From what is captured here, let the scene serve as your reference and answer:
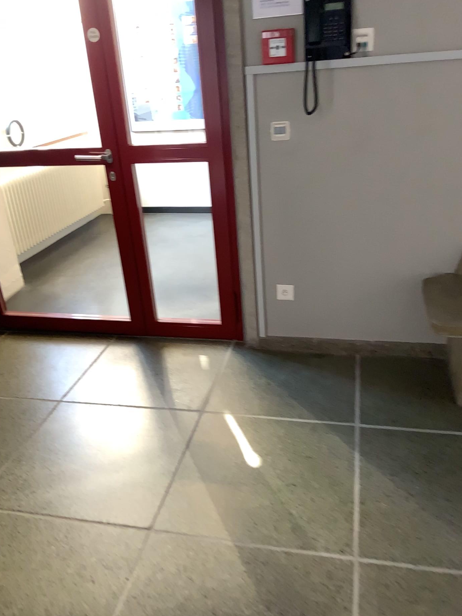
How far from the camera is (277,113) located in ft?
7.92

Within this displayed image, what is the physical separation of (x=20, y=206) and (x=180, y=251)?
4.32 ft

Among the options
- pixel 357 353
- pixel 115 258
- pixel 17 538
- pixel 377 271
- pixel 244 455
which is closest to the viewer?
pixel 17 538

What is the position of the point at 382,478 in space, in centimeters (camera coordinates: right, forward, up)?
(57, 200, -64)

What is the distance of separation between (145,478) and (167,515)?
23 centimetres

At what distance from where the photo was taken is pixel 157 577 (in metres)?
1.68

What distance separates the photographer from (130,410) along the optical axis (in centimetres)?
250

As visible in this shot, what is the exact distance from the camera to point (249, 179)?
8.40 feet

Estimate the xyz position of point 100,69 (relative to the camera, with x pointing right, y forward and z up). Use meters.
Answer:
(-0.63, 2.55, 1.15)

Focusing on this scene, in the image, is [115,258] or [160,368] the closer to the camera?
[160,368]

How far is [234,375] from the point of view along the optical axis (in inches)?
107

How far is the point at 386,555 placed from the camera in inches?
66.9

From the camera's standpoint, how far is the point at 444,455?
209cm

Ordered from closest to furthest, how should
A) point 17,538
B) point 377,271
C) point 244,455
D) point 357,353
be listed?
1. point 17,538
2. point 244,455
3. point 377,271
4. point 357,353

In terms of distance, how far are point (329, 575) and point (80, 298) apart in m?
2.60

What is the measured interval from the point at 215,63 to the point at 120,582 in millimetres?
2127

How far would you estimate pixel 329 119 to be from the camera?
2373mm

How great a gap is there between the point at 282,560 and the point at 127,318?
6.15 feet

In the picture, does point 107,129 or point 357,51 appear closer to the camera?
point 357,51

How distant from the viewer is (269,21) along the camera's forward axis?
7.40ft

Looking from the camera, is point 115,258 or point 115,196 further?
point 115,258

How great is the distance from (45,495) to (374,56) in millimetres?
2211

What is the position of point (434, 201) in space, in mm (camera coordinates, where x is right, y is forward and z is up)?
(929, 2423, 487)
